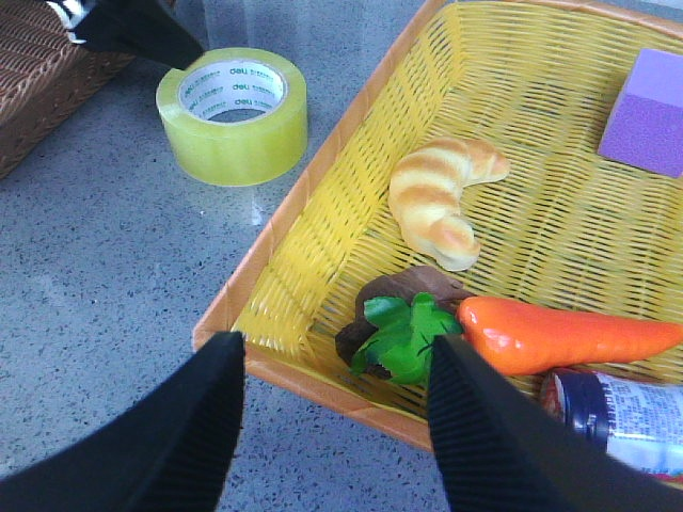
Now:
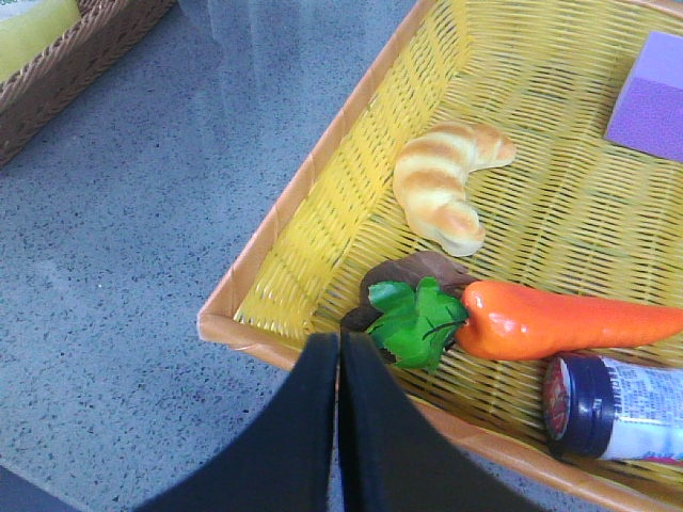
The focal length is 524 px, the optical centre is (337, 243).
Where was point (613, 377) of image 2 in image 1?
[607, 392]
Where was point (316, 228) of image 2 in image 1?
[311, 244]
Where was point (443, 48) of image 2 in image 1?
[437, 64]
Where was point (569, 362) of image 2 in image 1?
[563, 378]
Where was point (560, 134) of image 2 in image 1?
[554, 150]
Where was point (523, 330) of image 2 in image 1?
[517, 345]
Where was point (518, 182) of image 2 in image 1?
[512, 197]
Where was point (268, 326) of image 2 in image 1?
[263, 342]
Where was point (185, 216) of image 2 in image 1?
[181, 230]
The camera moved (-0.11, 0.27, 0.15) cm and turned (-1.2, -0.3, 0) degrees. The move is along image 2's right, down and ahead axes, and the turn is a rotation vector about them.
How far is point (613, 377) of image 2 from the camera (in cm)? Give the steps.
Same point in image 1: (607, 392)
Lens distortion: small
Without the rotation = (607, 392) rotated by (1.2, 0.3, 0) degrees = (609, 381)
Shift in x = 609 - 613 = -4 px, too small to triangulate
Depth by eye ≈ 24.7 cm
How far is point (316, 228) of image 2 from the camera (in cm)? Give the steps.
Same point in image 1: (311, 244)
Lens distortion: small
Without the rotation = (311, 244) rotated by (1.2, 0.3, 0) degrees = (314, 233)
Shift in y = 233 - 228 = 5 px, too small to triangulate
Depth by eye ≈ 30.3 cm
